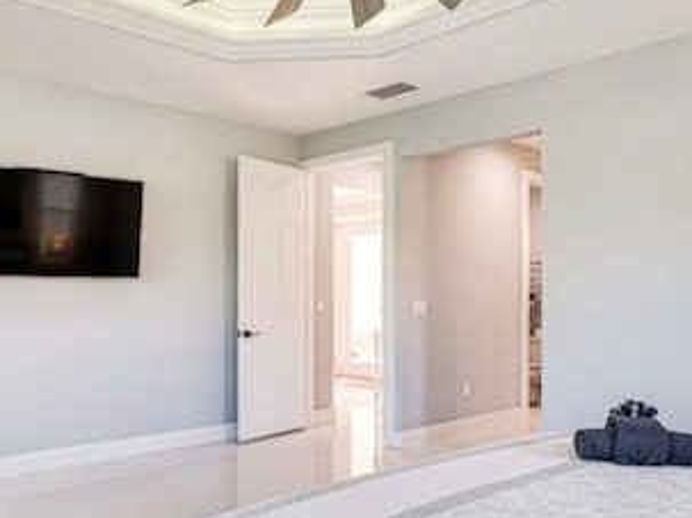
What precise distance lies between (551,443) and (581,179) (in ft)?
7.59

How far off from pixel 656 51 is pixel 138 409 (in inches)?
160

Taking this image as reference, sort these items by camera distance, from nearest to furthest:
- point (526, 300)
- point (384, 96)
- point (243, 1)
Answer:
point (243, 1), point (384, 96), point (526, 300)

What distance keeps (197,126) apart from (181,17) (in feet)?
4.90

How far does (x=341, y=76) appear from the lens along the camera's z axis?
4649 mm

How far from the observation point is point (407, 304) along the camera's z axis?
557 cm

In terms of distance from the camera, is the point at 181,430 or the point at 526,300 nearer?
the point at 181,430

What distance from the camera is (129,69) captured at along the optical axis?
4.31 m

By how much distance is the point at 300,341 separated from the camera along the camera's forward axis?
19.8ft

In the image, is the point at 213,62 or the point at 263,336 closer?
the point at 213,62

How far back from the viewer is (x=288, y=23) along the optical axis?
166 inches

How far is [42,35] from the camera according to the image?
366cm

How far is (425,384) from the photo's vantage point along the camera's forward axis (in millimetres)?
5688

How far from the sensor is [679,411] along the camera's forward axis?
4.20 meters

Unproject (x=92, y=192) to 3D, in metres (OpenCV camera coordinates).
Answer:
(-1.76, -0.46, 4.52)

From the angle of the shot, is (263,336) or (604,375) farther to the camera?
(263,336)

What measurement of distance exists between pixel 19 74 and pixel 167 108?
120 centimetres

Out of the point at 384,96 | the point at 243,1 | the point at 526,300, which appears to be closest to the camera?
the point at 243,1

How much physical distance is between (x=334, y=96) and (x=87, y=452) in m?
3.12

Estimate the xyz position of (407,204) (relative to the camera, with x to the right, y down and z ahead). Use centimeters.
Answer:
(44, -43, 557)

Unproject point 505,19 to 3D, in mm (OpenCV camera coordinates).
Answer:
(806, -1264, 3857)

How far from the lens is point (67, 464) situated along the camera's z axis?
4.40m

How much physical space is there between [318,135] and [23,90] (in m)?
2.63
